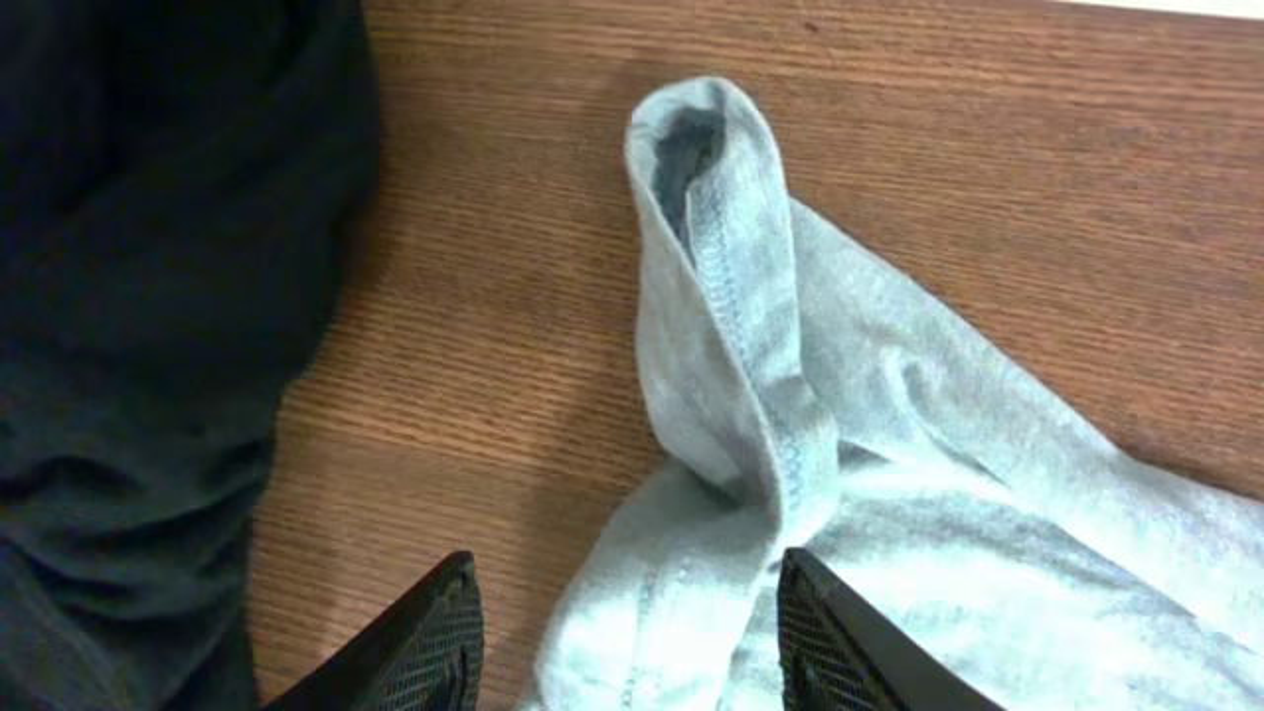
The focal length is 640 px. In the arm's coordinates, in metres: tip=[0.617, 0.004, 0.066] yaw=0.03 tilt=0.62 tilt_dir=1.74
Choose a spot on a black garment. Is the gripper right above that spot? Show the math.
Black garment: at (190, 105)
Where the gripper would land: (649, 544)
Offset right in the picture ≈ -0.107 m
Offset up in the picture ≈ 0.099 m
Picture right, in the arm's axes = (cos(yaw), sin(yaw)) = (cos(0.03), sin(0.03)) = (1.000, 0.030)
Picture up, in the arm's axes = (-sin(yaw), cos(yaw)) = (-0.030, 1.000)
Move = offset right × picture right + offset up × picture up = -0.107 × (1.000, 0.030) + 0.099 × (-0.030, 1.000) = (-0.110, 0.096) m
Target = tip + move = (0.617, 0.004) + (-0.110, 0.096) = (0.507, 0.100) m
Length of the move = √((-0.110)² + 0.096²) = 0.146 m
Lined up (within 0.02 m)? 0.146 ≥ 0.02, so no
